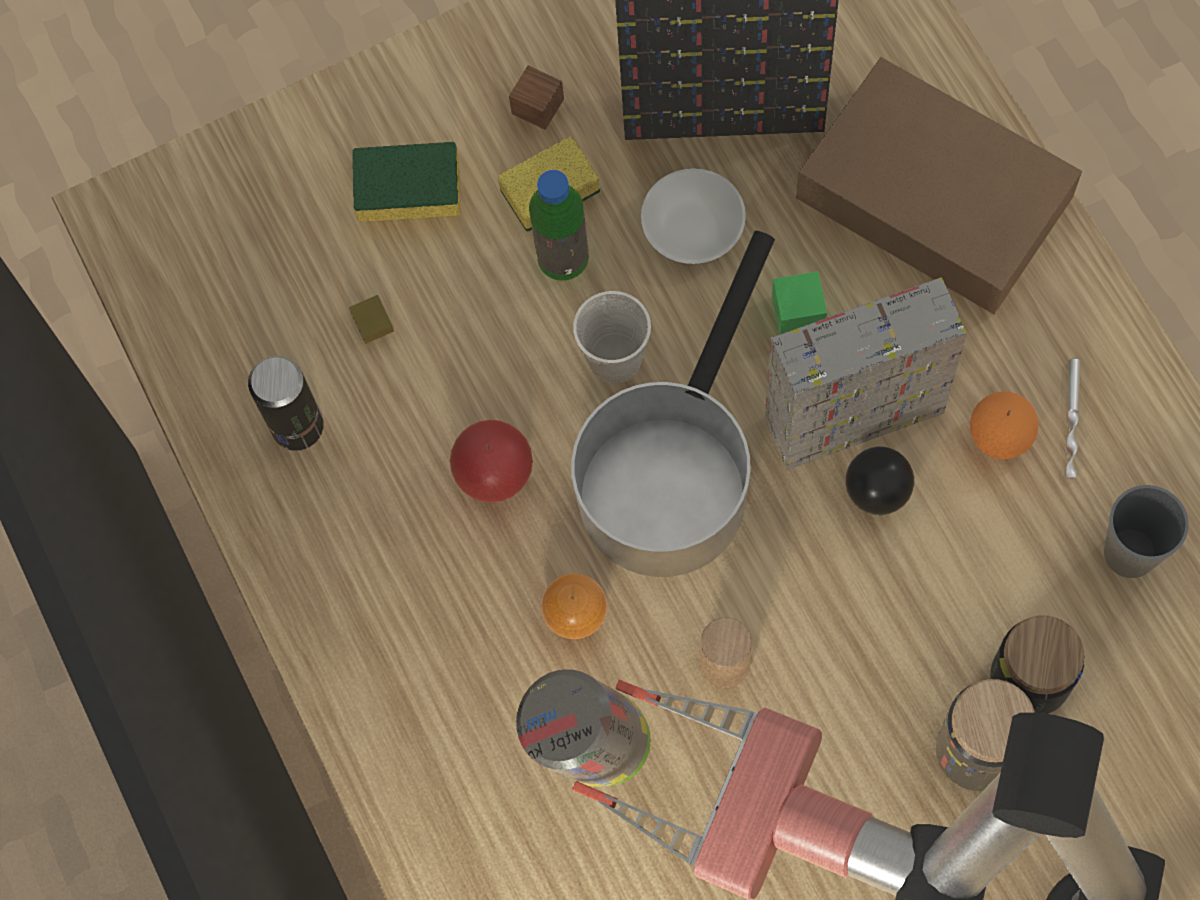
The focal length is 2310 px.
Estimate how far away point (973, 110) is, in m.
2.337
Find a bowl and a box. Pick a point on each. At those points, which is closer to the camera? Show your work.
Bowl: pixel (693, 216), depth ≈ 237.5 cm
Box: pixel (863, 372), depth ≈ 209.6 cm
Depths: 209.6 < 237.5
Closer: box
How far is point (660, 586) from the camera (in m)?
2.251
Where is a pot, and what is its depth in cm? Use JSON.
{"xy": [669, 458], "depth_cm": 229.0}
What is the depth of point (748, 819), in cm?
185.1
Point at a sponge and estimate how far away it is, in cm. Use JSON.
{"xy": [529, 170], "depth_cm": 236.7}
